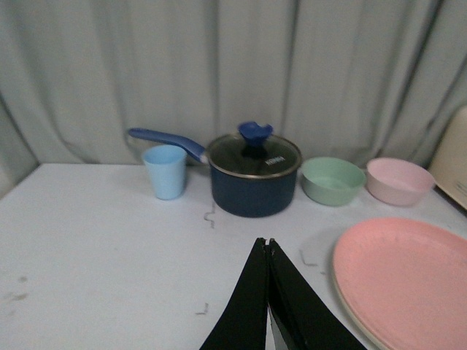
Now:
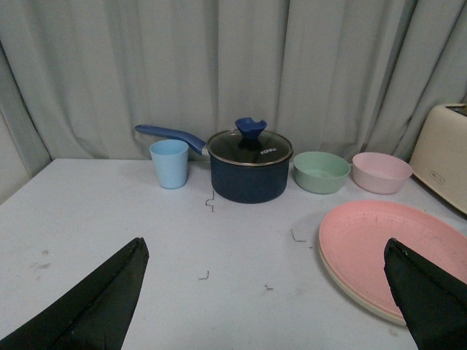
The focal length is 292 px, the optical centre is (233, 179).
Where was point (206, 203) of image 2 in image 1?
[206, 218]
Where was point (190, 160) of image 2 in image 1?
[188, 166]
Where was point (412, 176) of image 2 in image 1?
[434, 186]
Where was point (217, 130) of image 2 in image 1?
[217, 133]
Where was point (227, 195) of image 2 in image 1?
[228, 209]
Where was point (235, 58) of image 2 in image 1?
[237, 55]
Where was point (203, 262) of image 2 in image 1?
[201, 292]
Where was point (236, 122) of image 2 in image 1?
[239, 127]
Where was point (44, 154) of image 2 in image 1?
[29, 158]
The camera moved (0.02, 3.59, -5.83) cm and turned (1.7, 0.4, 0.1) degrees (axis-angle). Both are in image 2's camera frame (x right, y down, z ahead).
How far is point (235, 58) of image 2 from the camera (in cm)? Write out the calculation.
Match in image 1: (237, 55)
Lens distortion: small
Without the rotation = (237, 55) rotated by (-1.7, -0.4, -0.1) degrees = (235, 65)
Disparity in y = 65 − 58 = 7 px, too small to triangulate
Depth by eye ≈ 54.9 cm
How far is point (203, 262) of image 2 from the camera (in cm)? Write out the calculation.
Match in image 1: (201, 292)
Lens distortion: small
Without the rotation = (201, 292) rotated by (-1.7, -0.4, -0.1) degrees = (199, 302)
Disparity in y = 302 − 262 = 40 px
Pixels from centre = 302 − 179 = 123 px
Depth = (focal length × move down − pixels from centre × move ahead) / disparity = (292 × 3.59 − 123 × (-5.83)) / 40 = (1048.28 − (-717.09)) / 40 = 1765.37 / 40 = 44.1 cm
